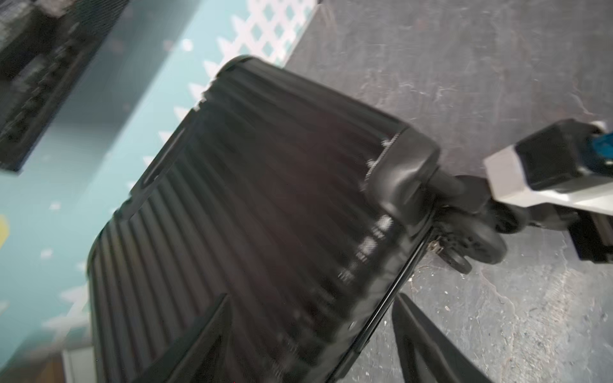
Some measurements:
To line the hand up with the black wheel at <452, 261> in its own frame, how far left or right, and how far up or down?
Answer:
right: 202mm, down: 134mm
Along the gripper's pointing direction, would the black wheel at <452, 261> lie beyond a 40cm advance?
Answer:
no
